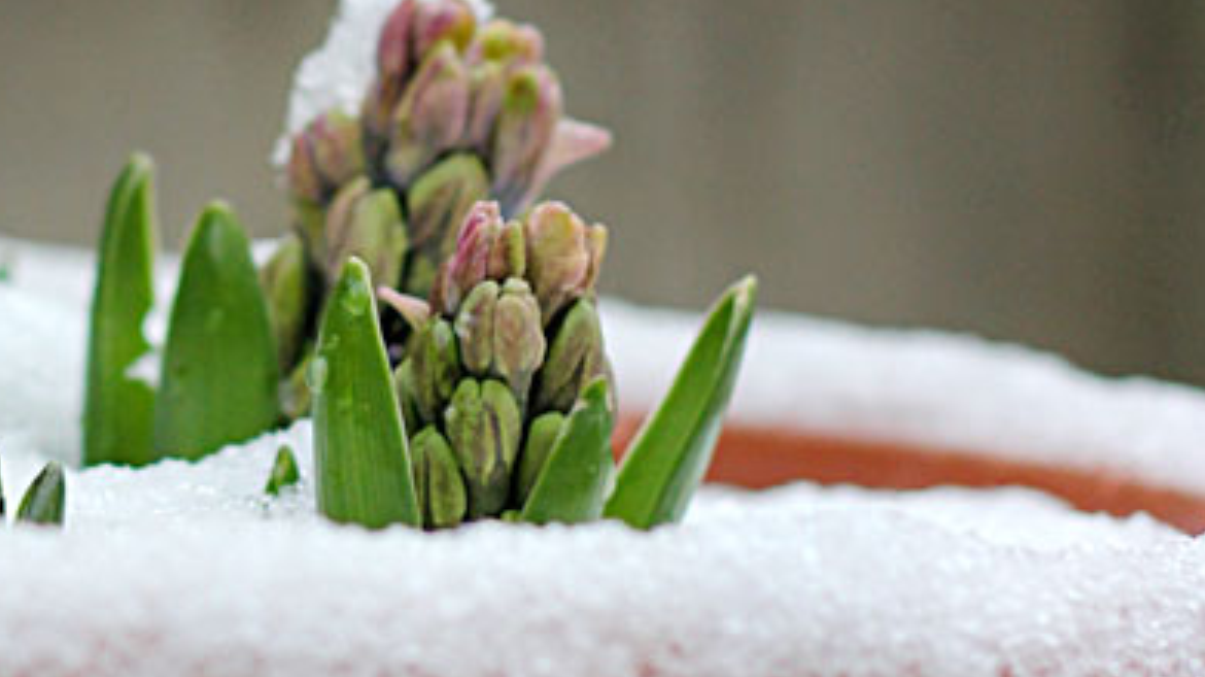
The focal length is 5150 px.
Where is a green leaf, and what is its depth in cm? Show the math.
Pixel: (122, 323)
Endpoints: (112, 465), (134, 153)
Apparent size = √((134 - 112)² + (465 - 153)²) = 313 px
True size ≈ 4.5 cm
Depth = focal length · true size / apparent size = 5150 · 4.5 / 313 = 74.0 cm
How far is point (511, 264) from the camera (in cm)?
65.4
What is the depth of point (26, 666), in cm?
56.2
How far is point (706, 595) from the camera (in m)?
0.581
